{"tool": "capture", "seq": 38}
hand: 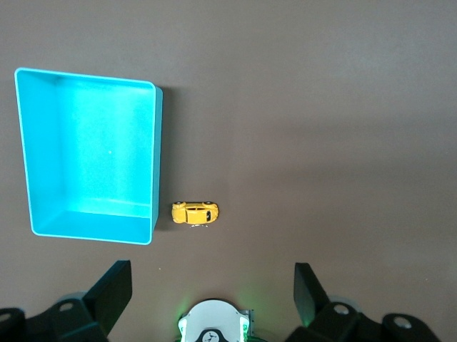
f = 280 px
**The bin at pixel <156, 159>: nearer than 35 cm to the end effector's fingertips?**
No.

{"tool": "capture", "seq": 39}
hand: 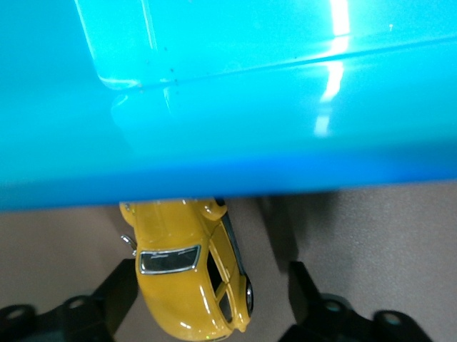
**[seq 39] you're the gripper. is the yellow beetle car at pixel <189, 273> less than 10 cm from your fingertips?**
Yes.

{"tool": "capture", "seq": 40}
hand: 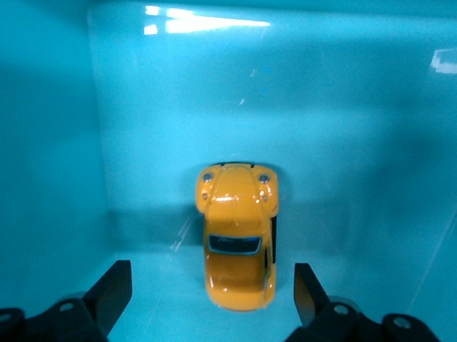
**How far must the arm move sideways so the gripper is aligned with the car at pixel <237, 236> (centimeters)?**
1.4 cm right.

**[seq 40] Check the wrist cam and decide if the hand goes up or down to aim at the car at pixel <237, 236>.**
Up.

